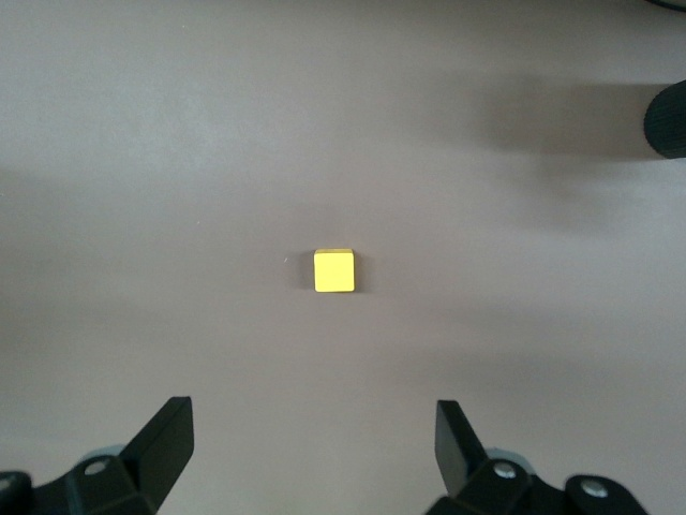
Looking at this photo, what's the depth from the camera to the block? 0.529 m
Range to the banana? I'd need a view that shows the banana, and this one doesn't.
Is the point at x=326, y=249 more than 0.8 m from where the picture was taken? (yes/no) No
